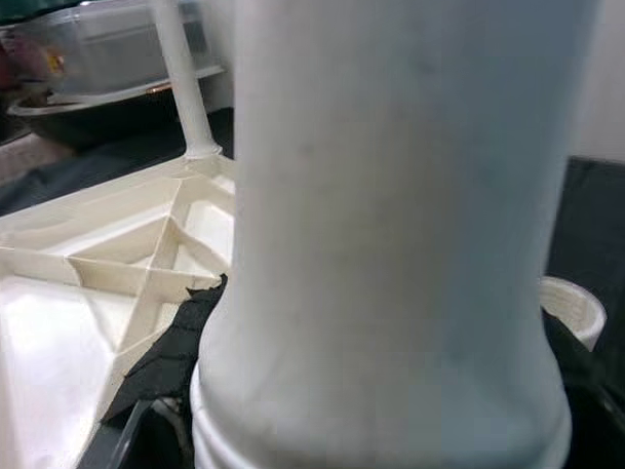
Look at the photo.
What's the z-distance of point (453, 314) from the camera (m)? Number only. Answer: 0.061
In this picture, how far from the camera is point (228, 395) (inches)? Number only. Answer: 2.5
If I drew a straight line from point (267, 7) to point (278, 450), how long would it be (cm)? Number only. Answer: 6.6
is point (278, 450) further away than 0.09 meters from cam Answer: No.
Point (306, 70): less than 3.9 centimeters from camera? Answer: No.
